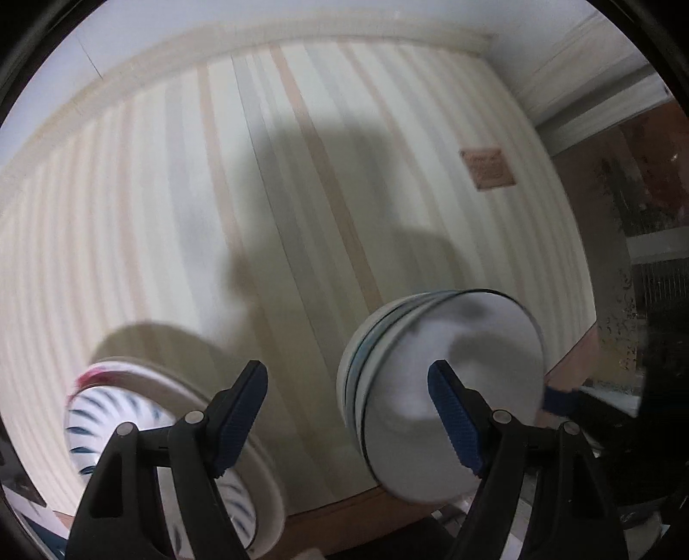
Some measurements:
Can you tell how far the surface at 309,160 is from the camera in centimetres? 19.1 cm
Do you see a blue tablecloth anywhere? no
